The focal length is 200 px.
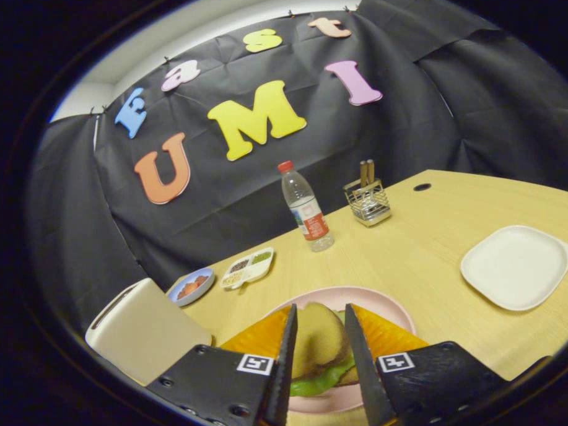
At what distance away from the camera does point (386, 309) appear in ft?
0.554

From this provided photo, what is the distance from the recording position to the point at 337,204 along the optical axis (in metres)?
0.817

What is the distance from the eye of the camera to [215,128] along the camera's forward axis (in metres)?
0.764

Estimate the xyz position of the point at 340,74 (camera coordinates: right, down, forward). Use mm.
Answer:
(212, -742, 676)

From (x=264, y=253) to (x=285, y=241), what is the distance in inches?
3.26

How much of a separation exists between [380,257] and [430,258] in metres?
0.095

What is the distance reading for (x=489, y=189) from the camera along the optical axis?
11.29 inches

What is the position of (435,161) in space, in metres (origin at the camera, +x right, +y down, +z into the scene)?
(0.719, -0.304, 0.732)

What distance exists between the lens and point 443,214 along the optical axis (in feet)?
1.055

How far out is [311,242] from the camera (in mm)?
445

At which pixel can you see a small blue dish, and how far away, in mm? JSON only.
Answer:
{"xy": [190, 286], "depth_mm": 532}

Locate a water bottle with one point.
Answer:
(307, 208)

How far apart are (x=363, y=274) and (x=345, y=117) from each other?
747 millimetres

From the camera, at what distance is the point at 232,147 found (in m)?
0.780

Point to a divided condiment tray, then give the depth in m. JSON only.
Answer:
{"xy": [248, 268], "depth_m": 0.507}

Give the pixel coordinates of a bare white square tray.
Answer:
[517,267]

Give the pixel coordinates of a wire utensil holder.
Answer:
(368, 202)

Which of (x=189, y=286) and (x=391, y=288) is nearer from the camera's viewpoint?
(x=391, y=288)

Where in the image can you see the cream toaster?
(137, 332)

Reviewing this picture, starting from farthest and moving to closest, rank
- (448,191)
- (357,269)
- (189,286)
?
1. (189,286)
2. (448,191)
3. (357,269)

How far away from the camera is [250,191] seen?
2.654ft

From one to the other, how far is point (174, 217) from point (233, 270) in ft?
1.608

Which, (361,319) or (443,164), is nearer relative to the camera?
(361,319)
